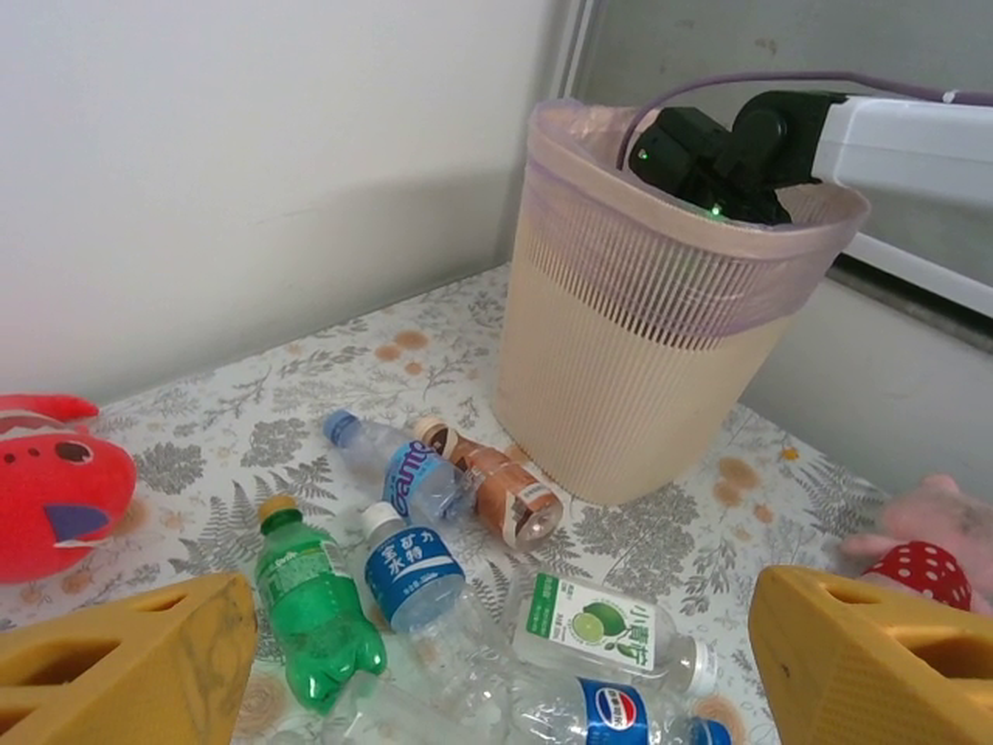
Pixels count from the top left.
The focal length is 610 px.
**Question:** Name the object, the brown bottle seen at [505, 489] or the blue-labelled bottle seen at [407, 567], that is farther from the gripper's fingertips.
(1) the brown bottle (2) the blue-labelled bottle
**Answer:** 1

**Question:** Relative to the green bottle seen at [318, 613], is the gripper on the right or the left in this photo?
(1) right (2) left
**Answer:** 1

**Question:** Should the green bottle seen at [318, 613] go down or up in the frame in order to reach the brown bottle seen at [505, 489]?
(1) down (2) up
**Answer:** 2

